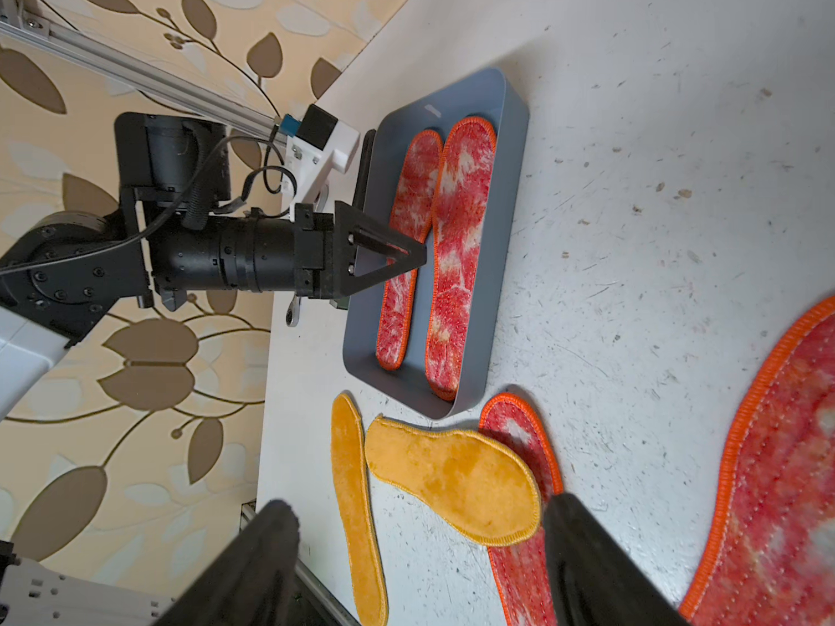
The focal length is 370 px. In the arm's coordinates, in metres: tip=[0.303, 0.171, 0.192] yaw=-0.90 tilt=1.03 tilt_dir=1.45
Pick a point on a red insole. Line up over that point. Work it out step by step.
Red insole: at (816, 571)
Where the gripper would land: (661, 450)
Offset right in the image: about 0.057 m
Offset up in the image: about -0.040 m
Image right, in the arm's axes = (cos(yaw), sin(yaw)) = (cos(-0.90), sin(-0.90)) = (0.622, -0.783)
Image up, in the arm's axes = (-sin(yaw), cos(yaw)) = (0.783, 0.622)
Move = offset right * image right + offset up * image up = 0.057 * (0.622, -0.783) + (-0.040) * (0.783, 0.622) = (0.004, -0.070) m
Target = tip + move = (0.303, 0.171) + (0.004, -0.070) = (0.307, 0.101) m
Length of the move = sqrt(0.004^2 + (-0.070)^2) = 0.070 m
Lined up already (within 0.02 m)? 0.070 >= 0.02, so no
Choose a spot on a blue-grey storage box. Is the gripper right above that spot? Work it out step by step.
Blue-grey storage box: at (483, 96)
Where the gripper would land: (661, 450)
Offset right in the image: about -0.097 m
Offset up in the image: about 0.258 m
Image right, in the arm's axes = (cos(yaw), sin(yaw)) = (cos(-0.90), sin(-0.90)) = (0.622, -0.783)
Image up, in the arm's axes = (-sin(yaw), cos(yaw)) = (0.783, 0.622)
Move = offset right * image right + offset up * image up = -0.097 * (0.622, -0.783) + 0.258 * (0.783, 0.622) = (0.142, 0.236) m
Target = tip + move = (0.303, 0.171) + (0.142, 0.236) = (0.445, 0.407) m
Length of the move = sqrt(0.142^2 + 0.236^2) = 0.275 m
Lined up (within 0.02 m)? 0.275 >= 0.02, so no
